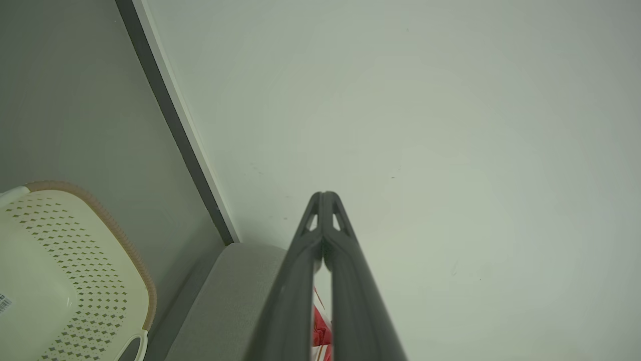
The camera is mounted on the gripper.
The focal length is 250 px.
**Question:** Looking at this photo, what's the depth of pixel <192, 319> in metres? Round it. Reply in plain English.
**Answer:** Looks like 0.57 m.

**Question:** So which is further, pixel <393, 76> or the basket? Reply in plain English.
**Answer:** Pixel <393, 76>.

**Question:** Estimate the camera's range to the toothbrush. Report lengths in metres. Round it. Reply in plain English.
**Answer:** This photo doesn't show any toothbrush.

